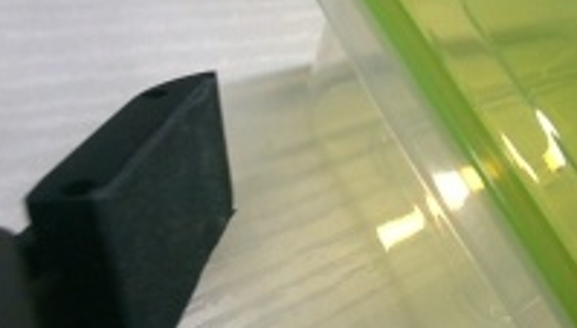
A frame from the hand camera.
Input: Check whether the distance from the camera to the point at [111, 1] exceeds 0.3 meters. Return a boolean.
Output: False
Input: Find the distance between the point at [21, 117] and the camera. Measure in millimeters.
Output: That's 127 millimeters.
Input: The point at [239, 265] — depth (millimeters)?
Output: The depth is 127 millimeters.
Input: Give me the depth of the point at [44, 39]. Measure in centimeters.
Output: That's 14 centimeters.
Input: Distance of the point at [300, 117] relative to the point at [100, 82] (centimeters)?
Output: Approximately 4 centimeters.
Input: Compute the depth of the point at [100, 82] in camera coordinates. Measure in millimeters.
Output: Close to 137 millimeters.
